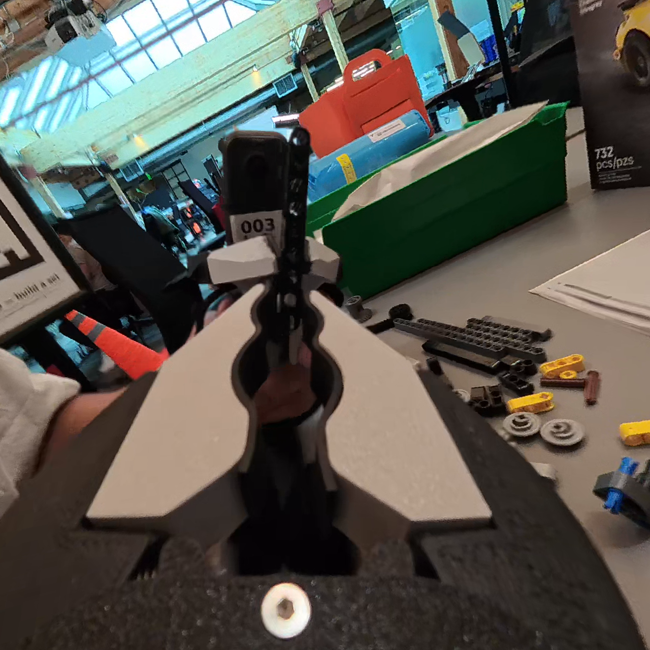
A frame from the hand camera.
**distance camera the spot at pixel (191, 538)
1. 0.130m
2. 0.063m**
2

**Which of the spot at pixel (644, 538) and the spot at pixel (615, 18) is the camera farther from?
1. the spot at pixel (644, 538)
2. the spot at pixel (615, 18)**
2

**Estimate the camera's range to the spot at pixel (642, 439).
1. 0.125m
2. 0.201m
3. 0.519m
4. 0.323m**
2

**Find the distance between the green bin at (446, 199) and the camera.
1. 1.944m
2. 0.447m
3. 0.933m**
2

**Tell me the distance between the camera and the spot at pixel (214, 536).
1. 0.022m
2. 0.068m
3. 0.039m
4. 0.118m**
2

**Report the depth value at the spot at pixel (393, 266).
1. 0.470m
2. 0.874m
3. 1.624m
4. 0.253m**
1

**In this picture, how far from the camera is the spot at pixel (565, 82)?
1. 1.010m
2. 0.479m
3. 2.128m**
1

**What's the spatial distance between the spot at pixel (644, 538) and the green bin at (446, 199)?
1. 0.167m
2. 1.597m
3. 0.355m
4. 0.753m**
3

